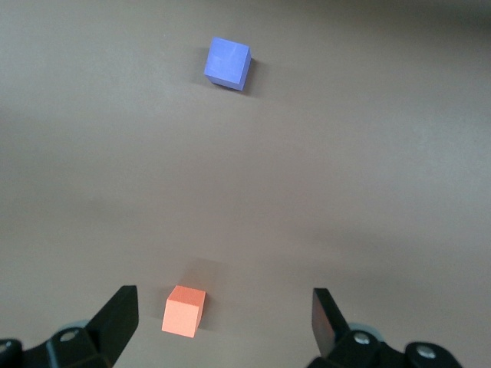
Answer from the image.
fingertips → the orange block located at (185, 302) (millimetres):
416
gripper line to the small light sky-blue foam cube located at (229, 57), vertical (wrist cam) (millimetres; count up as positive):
225
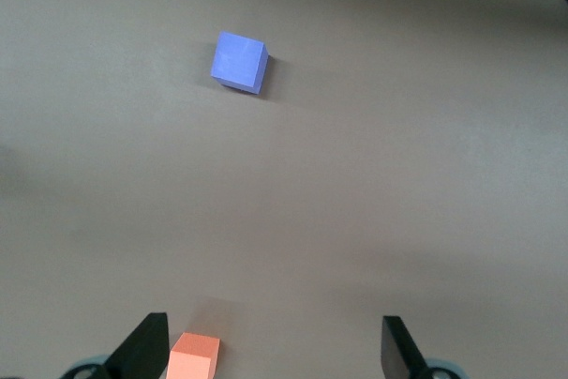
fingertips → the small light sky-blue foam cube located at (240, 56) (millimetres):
397
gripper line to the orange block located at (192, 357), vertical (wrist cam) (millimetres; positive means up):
-226
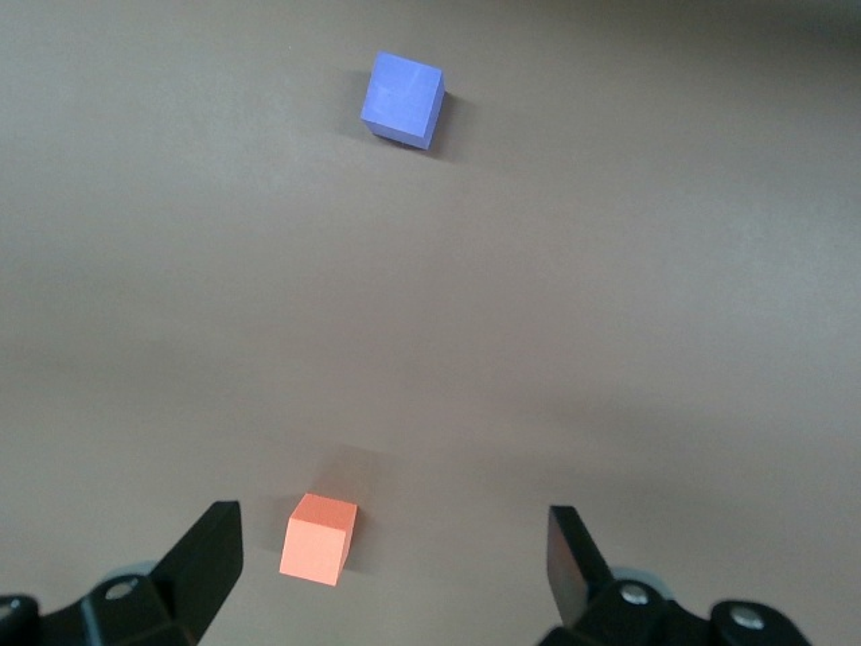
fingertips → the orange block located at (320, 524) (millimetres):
411
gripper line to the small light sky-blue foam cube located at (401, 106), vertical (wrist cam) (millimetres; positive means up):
217
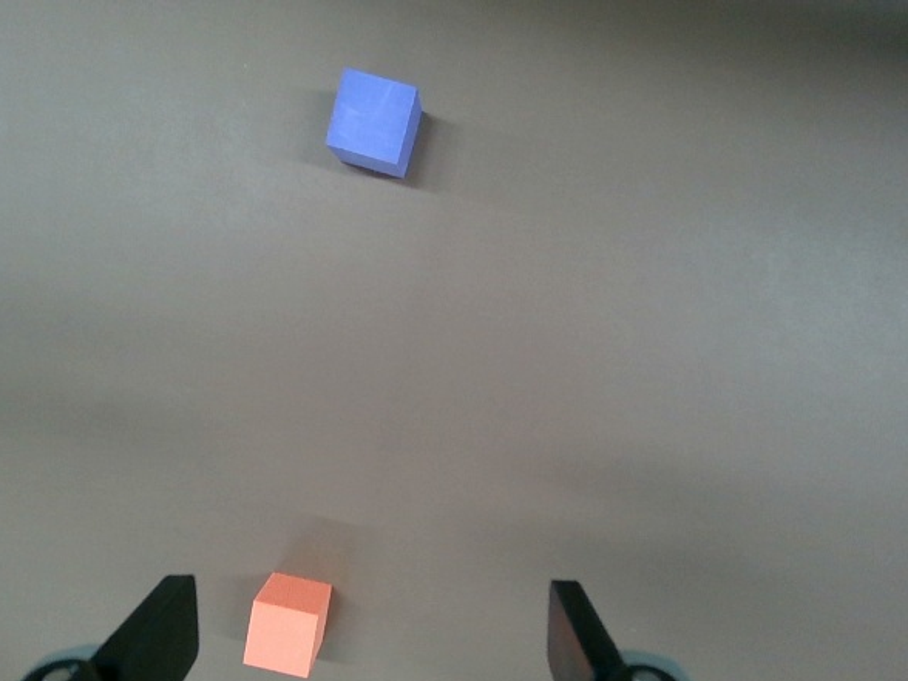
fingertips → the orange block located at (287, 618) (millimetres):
414
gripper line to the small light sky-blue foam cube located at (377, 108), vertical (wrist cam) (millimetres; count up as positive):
228
